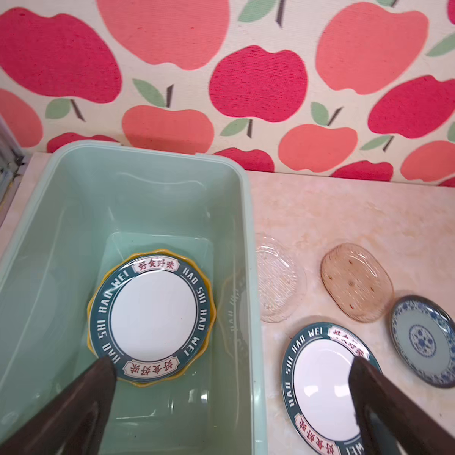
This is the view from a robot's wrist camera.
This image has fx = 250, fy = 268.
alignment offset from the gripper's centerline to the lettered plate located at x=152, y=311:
left: 125 millimeters, down: 218 millimeters
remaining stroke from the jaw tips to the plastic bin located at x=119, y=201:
323 millimeters
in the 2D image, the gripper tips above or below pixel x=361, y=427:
above
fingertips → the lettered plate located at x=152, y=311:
354 millimeters
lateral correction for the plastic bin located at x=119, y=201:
left
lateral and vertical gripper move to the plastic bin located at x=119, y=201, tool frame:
left: 176 millimeters, down: 68 millimeters
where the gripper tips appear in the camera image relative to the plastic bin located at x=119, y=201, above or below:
below
